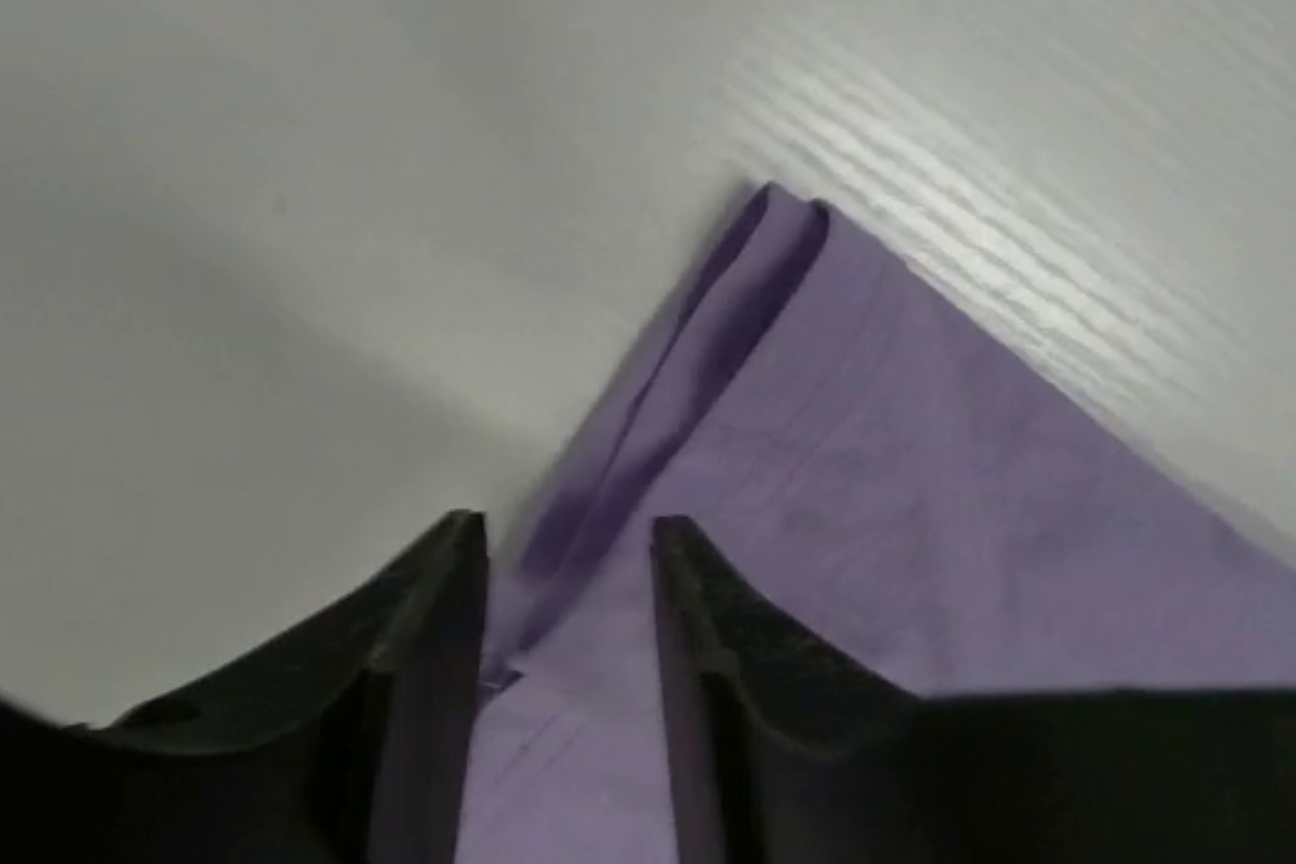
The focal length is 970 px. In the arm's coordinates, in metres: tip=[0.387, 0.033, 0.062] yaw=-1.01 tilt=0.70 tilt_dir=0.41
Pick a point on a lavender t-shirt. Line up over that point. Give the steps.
Lavender t-shirt: pixel (872, 455)
Spot straight below the gripper: (546, 458)
Error right in the picture: about 0.067 m
Error up in the picture: about -0.002 m
Picture right, in the arm's axes = (cos(yaw), sin(yaw)) = (cos(-1.01), sin(-1.01)) = (0.532, -0.847)
Picture up, in the arm's axes = (-sin(yaw), cos(yaw)) = (0.847, 0.532)
Move = error right * picture right + error up * picture up = 0.067 * (0.532, -0.847) + (-0.002) * (0.847, 0.532) = (0.034, -0.058) m
Target = tip + move = (0.387, 0.033) + (0.034, -0.058) = (0.421, -0.025) m
Distance to move = sqrt(0.034^2 + (-0.058)^2) = 0.067 m
Lined up to begin with (within 0.02 m)? 0.067 >= 0.02, so no
